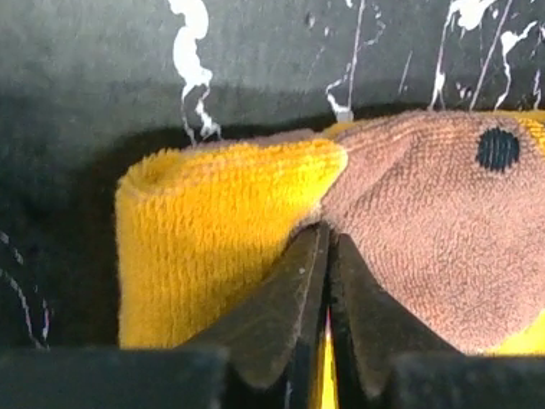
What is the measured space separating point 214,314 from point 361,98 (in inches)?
2.41

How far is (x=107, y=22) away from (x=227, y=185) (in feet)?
0.12

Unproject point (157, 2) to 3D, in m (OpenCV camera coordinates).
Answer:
(-0.021, -0.038, 0.116)

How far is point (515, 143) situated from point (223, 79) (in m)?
0.07

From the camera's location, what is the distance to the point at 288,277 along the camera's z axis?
0.12m

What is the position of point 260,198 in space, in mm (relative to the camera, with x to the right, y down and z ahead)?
(-2, -1, 120)

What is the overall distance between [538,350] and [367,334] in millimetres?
142

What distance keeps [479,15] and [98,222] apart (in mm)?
107

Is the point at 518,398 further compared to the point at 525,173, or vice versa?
the point at 525,173

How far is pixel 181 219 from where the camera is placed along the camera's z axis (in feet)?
0.38

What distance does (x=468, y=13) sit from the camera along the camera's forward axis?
0.505 ft

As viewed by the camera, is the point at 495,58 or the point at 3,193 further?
the point at 495,58

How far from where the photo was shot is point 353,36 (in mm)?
140

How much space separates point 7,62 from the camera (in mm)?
108

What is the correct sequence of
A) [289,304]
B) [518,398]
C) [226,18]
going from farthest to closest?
[226,18]
[289,304]
[518,398]

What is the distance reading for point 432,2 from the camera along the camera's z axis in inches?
5.79

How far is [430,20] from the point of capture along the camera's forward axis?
149mm

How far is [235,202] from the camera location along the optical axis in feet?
0.39

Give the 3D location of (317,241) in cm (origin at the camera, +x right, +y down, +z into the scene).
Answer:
(1.0, 0.7, 13.0)

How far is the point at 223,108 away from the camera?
130mm

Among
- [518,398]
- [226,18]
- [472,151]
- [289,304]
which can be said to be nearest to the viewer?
[518,398]

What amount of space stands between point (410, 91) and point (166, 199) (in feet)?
0.24

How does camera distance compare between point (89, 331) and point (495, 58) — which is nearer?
point (89, 331)
